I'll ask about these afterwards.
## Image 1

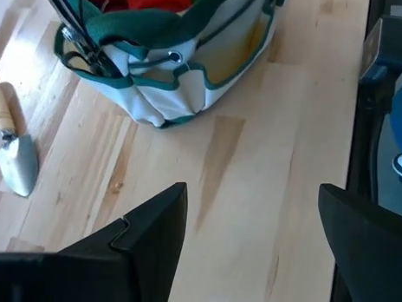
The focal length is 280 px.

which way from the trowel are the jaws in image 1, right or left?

right

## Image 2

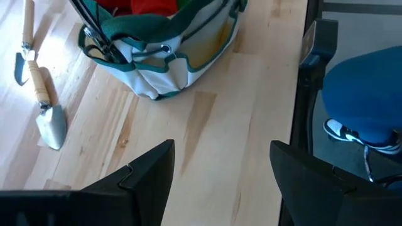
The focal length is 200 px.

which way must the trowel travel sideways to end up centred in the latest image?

right

